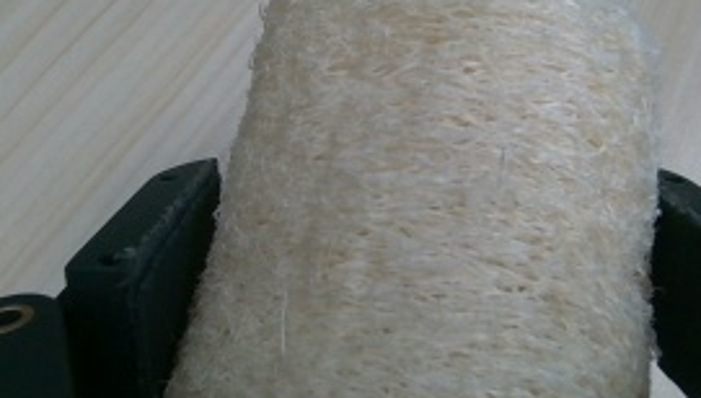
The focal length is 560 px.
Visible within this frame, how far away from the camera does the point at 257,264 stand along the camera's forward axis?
0.216 feet

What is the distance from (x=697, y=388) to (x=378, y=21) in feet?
0.213

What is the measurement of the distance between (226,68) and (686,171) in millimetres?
140

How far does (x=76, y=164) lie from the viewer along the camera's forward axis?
162 mm

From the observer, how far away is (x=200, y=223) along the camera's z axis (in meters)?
0.084

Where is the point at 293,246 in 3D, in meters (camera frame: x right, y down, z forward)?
(-0.006, 0.005, 0.064)

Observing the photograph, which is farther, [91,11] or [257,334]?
[91,11]

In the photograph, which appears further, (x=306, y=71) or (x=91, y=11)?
(x=91, y=11)

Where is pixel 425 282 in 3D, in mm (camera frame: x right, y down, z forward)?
(8, 9, 58)

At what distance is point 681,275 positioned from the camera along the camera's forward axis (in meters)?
0.078

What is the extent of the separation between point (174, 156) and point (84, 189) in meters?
0.027

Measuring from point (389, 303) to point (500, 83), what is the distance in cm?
2.8

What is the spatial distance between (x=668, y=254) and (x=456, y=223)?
0.132 ft

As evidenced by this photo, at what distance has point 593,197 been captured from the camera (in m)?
0.065

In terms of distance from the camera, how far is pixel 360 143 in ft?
0.210

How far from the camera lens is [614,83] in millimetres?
70

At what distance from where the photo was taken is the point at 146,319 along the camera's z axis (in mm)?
67

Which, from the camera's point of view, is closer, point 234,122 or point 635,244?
point 635,244

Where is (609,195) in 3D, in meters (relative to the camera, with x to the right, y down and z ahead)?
(0.031, 0.000, 0.066)

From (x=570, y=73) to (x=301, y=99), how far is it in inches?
1.30

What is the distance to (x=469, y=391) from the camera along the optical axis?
2.18 inches
